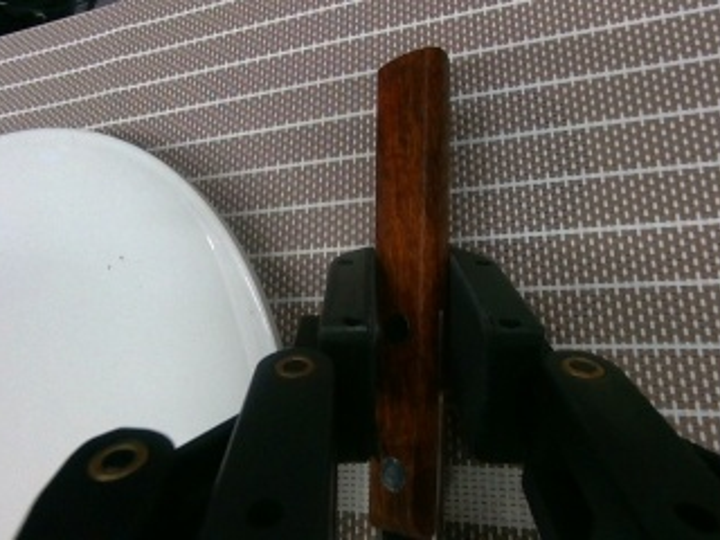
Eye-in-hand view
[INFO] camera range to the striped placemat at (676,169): 0.104 meters.
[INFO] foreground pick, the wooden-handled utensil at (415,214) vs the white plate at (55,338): The wooden-handled utensil.
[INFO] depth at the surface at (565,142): 0.113 meters.
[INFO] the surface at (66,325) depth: 0.144 meters.
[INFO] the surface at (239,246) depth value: 0.115 meters.
